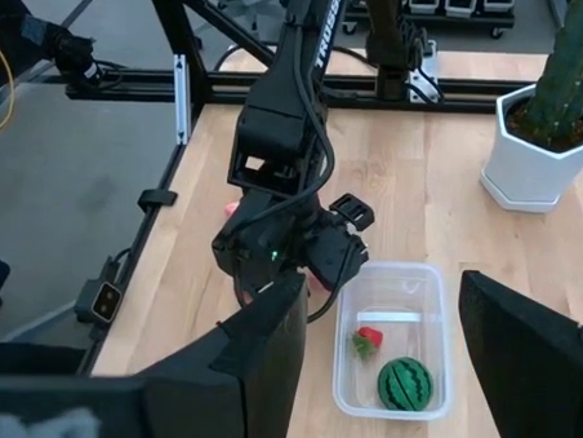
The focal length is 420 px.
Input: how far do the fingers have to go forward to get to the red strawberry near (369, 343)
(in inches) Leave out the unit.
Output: 12.8
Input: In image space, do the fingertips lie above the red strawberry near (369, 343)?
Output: yes
